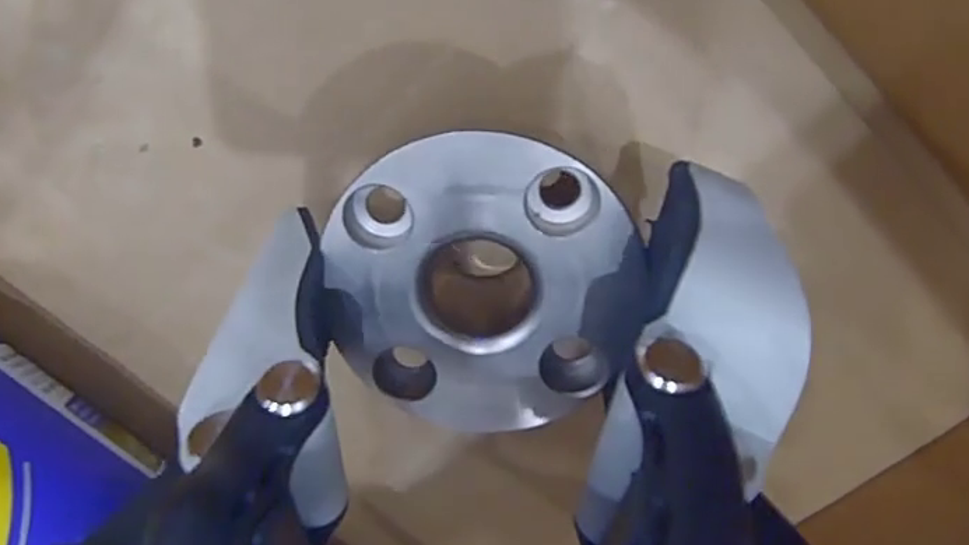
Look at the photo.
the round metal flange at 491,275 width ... 5.0 centimetres
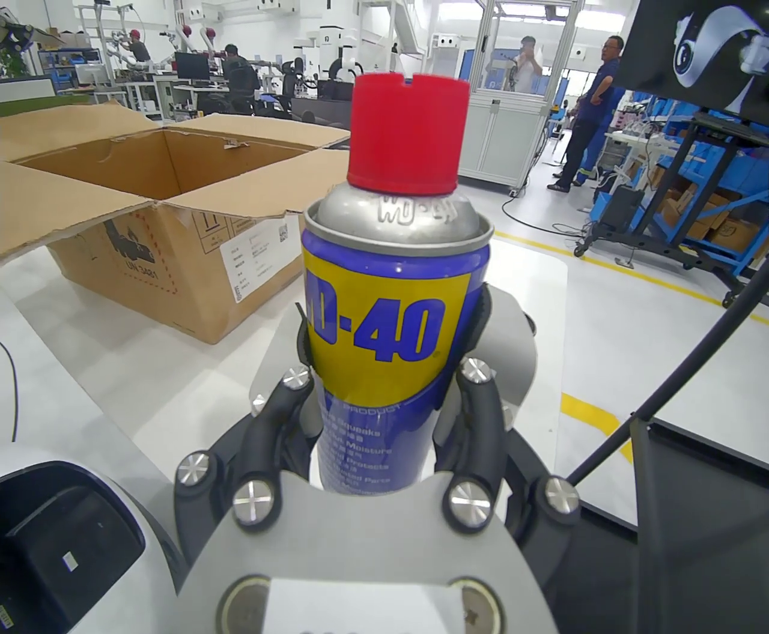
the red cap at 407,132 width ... 3.1 centimetres
